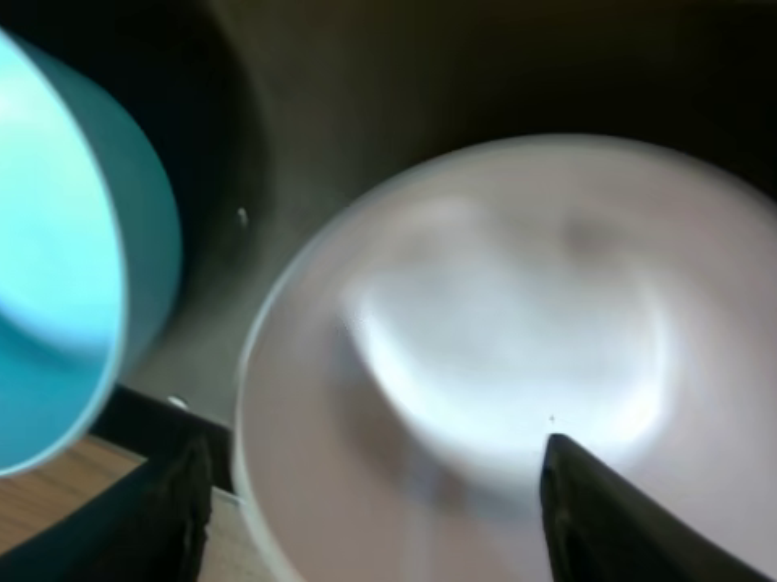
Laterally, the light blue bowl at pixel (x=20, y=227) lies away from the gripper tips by 11.3 cm to the left.
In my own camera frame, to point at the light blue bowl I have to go up.
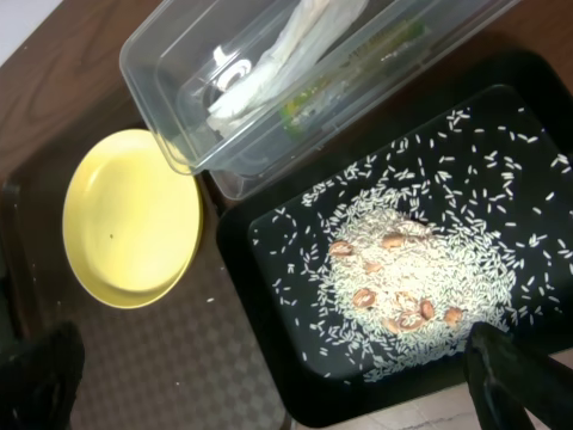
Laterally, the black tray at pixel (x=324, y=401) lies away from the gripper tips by 4.5 cm to the right.
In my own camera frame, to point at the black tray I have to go down.
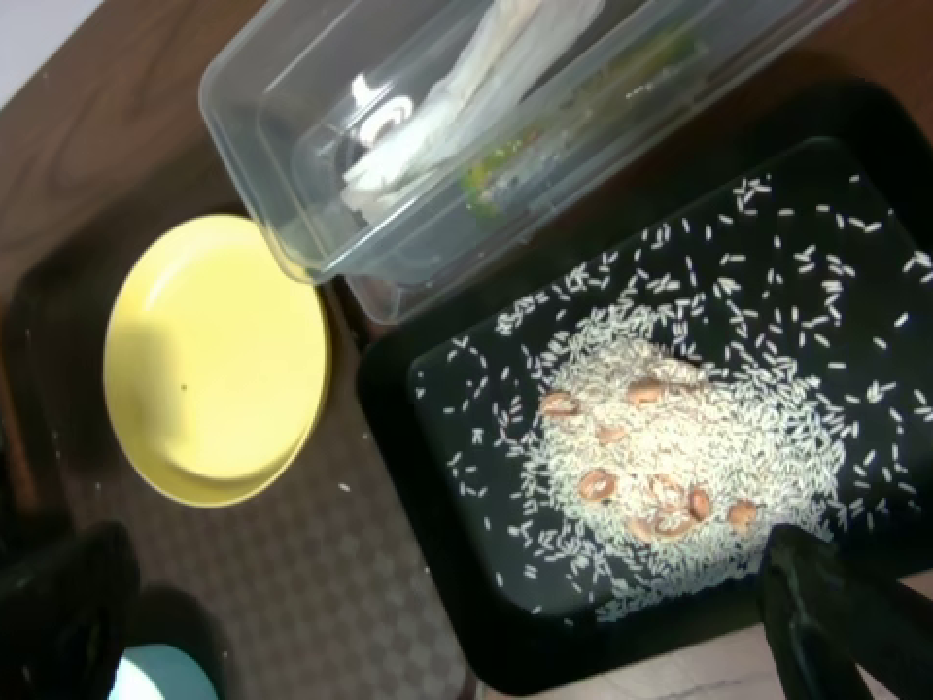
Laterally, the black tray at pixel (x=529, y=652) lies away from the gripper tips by 4.5 cm to the right.
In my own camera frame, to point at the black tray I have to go down.
